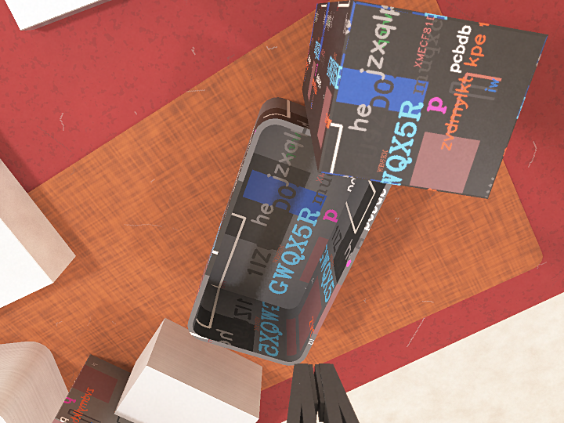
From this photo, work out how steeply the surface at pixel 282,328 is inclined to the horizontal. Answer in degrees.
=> 90
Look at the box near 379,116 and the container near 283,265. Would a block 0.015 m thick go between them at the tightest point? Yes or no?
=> No.
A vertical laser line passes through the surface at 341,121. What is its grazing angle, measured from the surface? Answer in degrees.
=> 90
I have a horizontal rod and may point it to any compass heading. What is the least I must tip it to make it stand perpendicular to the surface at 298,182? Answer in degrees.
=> 90
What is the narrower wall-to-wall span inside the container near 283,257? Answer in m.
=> 0.074
